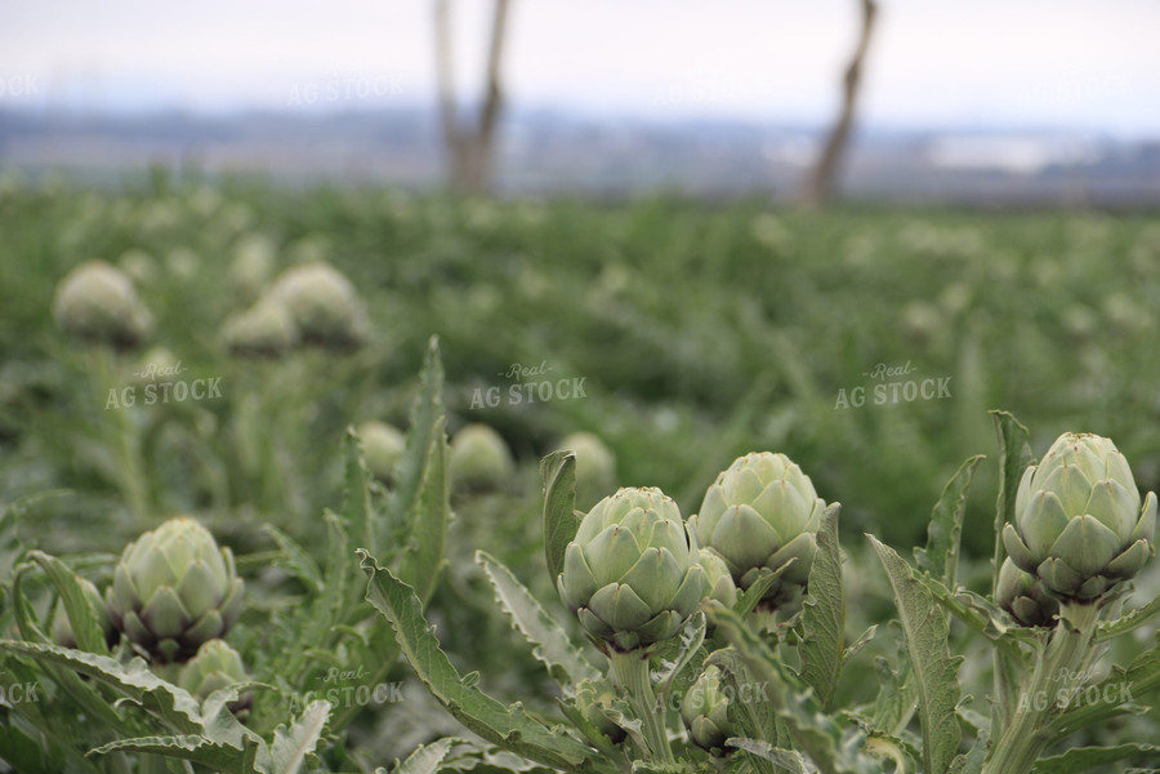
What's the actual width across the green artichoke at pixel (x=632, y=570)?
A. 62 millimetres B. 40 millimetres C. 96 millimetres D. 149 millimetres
C
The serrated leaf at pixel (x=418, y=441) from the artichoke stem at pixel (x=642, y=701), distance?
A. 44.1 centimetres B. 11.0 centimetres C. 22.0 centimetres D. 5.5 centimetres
A
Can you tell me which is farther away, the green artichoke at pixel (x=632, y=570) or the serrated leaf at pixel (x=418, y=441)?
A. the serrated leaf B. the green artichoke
A
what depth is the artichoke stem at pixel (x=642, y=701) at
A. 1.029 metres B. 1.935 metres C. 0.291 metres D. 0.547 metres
A
